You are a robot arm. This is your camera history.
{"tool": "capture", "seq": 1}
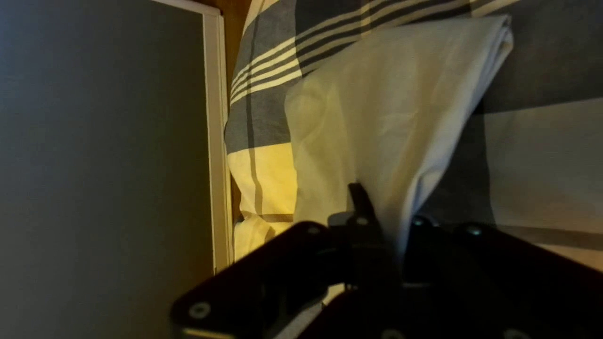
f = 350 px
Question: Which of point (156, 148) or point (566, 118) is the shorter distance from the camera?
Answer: Point (566, 118)

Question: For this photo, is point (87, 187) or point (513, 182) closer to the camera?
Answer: Point (513, 182)

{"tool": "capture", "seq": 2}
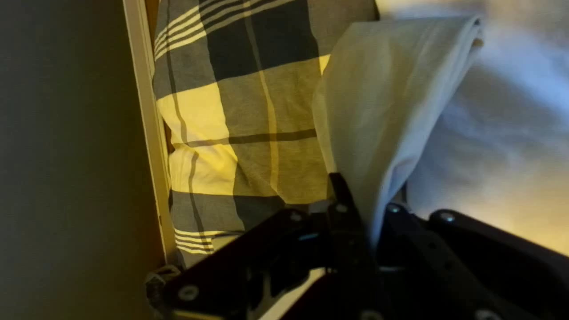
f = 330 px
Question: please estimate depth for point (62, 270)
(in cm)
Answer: 136.0 cm

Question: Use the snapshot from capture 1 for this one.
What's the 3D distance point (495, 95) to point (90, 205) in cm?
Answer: 139.1 cm

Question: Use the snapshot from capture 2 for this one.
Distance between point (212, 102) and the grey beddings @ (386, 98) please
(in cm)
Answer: 31.4 cm

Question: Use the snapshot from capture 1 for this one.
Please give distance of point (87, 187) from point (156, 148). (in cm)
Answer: 28.5 cm

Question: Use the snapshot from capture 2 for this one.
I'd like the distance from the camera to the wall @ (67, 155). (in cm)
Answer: 134.6 cm

